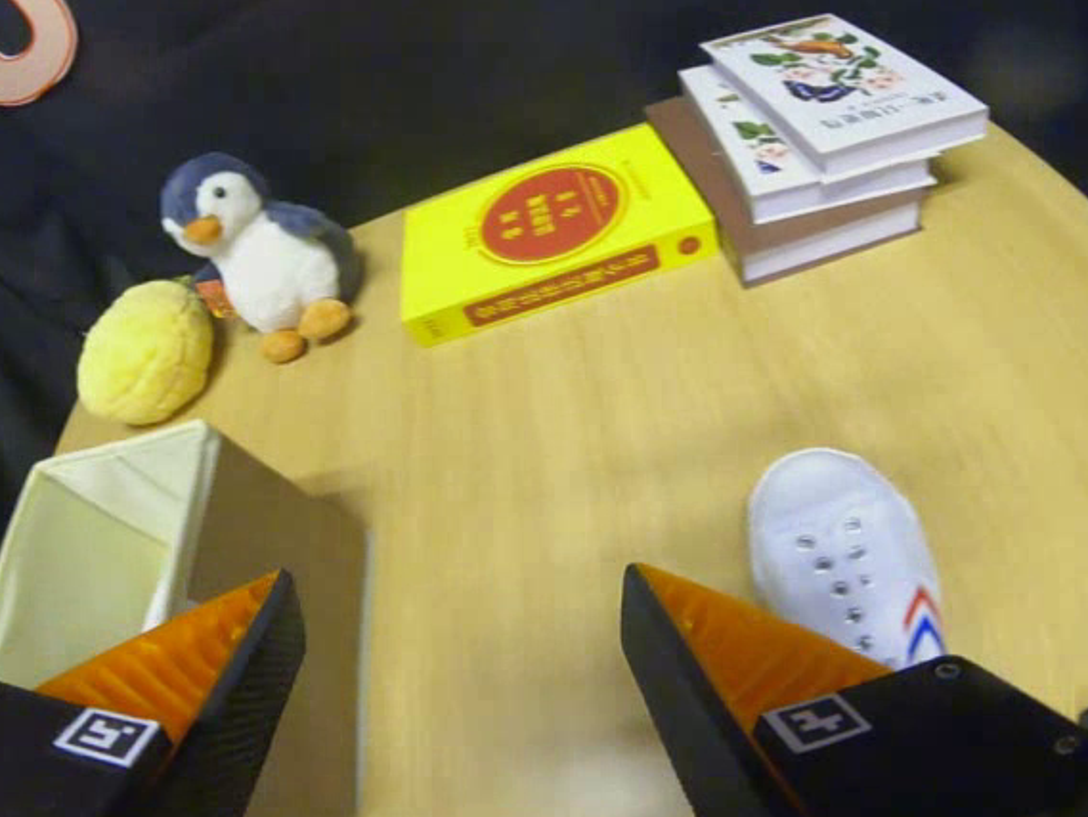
- Which has less clearance from the photo's top edge, the yellow fuzzy ball at (138, 372) or the white canvas shoe at (836, 538)?
- the yellow fuzzy ball
- Were this image turned on its side counterclockwise, would the yellow fuzzy ball at (138, 372) be shown above or below the white canvas shoe at (836, 538)?
- below
- Seen from the camera, does reaching the yellow book at (589, 219) from its right put the hand between the yellow fuzzy ball at (138, 372) and the yellow book at (589, 219)?
- no
- Switching this landscape shot to portrait by rotating it 90 degrees to the right, is the yellow book at (589, 219) below or above the white canvas shoe at (836, 538)?
- above
- After turning the picture upside down, would the white canvas shoe at (836, 538) end up nearer the top edge than the plush penguin at (274, 247)?
- yes
